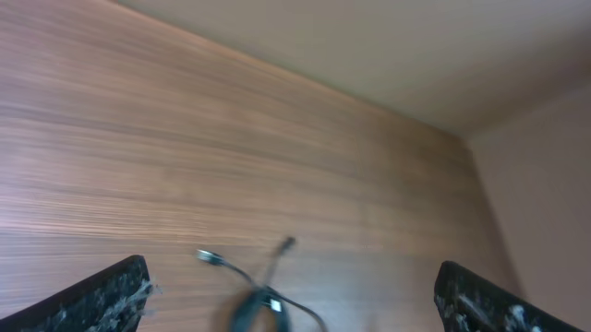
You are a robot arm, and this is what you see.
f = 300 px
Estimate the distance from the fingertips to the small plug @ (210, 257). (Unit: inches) 13.3
